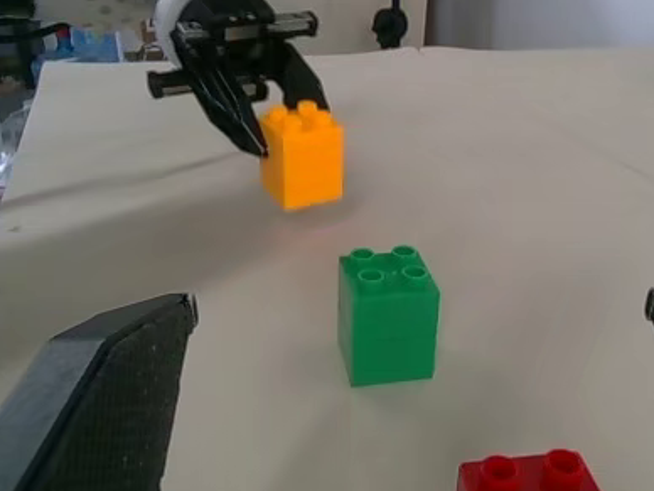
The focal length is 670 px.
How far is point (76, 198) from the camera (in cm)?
39.1
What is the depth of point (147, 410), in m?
0.083
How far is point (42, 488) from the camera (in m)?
0.058
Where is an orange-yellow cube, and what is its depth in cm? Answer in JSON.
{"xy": [305, 137], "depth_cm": 32.4}
